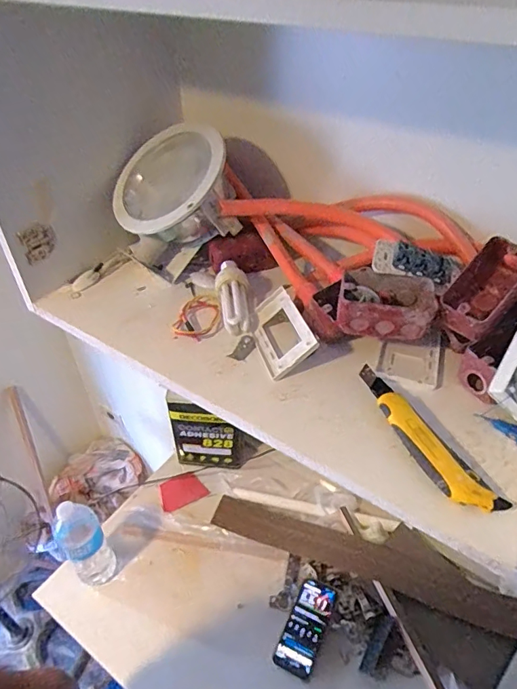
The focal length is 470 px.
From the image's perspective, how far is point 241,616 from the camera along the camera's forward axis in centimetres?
91.4

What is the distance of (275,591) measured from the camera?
3.067 ft

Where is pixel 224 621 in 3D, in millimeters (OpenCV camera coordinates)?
(-66, 543, 912)

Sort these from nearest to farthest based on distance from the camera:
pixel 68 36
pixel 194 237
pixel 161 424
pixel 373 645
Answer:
1. pixel 68 36
2. pixel 194 237
3. pixel 373 645
4. pixel 161 424

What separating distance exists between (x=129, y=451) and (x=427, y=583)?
1277mm

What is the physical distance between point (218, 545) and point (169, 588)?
129 millimetres

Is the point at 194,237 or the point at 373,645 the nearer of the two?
the point at 194,237

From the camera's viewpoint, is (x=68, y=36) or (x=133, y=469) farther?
(x=133, y=469)

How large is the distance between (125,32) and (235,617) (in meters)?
0.962

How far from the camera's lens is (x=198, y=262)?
71.4cm

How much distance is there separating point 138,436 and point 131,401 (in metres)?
0.207

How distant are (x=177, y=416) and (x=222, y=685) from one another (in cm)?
51.4

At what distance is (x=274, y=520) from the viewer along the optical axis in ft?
3.410

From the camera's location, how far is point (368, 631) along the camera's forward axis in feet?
2.885

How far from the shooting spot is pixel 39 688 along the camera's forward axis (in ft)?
1.891

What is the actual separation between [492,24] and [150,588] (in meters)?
1.043

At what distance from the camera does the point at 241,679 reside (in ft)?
2.737

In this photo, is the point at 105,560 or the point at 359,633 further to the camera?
the point at 105,560

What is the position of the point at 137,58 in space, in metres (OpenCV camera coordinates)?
(-0.138, -0.325, 0.529)

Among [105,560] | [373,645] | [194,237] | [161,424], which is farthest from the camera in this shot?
[161,424]

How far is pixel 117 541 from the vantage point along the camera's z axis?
40.76 inches

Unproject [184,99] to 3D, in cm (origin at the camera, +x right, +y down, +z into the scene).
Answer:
(-10.6, -35.1, 66.5)

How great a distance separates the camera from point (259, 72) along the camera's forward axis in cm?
66.8
